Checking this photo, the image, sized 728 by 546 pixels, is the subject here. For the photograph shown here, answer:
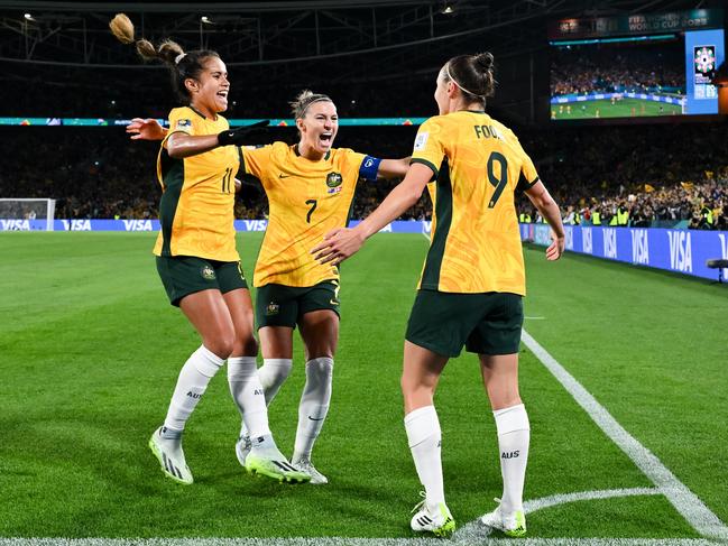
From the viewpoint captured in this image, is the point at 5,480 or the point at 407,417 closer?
the point at 407,417

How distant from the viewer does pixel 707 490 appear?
851 cm

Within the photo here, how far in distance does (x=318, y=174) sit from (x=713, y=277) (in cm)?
2683

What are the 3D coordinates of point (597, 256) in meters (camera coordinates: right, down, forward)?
(7.55, -0.54, 55.09)

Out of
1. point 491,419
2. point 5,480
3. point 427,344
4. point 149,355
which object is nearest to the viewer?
point 427,344

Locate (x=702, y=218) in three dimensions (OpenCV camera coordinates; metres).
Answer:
(9.43, -1.53, 47.41)

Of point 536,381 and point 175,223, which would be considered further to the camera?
point 536,381

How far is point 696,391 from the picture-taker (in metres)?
13.7

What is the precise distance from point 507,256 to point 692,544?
143 cm

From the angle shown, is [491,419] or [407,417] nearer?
[407,417]

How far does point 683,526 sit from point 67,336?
1274 cm

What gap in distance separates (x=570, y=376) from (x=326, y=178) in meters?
6.08

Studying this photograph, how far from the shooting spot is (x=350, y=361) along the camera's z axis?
16.3 metres

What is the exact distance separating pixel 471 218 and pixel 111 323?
1486cm

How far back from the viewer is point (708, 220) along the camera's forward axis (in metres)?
47.8

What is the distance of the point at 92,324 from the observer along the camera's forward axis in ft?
69.8

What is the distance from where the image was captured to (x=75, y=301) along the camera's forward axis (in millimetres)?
26578

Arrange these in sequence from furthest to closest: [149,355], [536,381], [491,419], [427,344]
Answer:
[149,355] > [536,381] > [491,419] > [427,344]

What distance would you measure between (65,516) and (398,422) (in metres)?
4.19

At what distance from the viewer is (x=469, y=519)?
7.72m

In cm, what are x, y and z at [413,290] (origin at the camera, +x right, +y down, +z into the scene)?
(88, 32, 3022)

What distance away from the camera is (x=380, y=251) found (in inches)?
2240

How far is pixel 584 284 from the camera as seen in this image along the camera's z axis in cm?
3425
